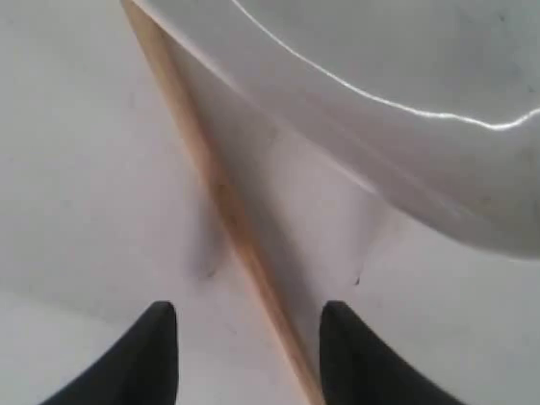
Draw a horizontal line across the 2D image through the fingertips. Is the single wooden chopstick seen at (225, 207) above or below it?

The single wooden chopstick seen at (225, 207) appears above the fingertips in the 2D image.

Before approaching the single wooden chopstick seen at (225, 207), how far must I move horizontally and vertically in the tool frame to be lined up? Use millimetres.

Go 7 millimetres left and 25 millimetres up.

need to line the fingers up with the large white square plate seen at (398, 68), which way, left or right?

I'm going with right.

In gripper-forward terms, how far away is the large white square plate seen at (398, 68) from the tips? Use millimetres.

Still 45 millimetres.

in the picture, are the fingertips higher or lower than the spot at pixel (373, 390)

The fingertips are higher in the picture.

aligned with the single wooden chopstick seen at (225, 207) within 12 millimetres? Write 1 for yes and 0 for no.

0

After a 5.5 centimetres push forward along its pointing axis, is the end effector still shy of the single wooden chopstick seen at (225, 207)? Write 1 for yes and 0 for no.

0

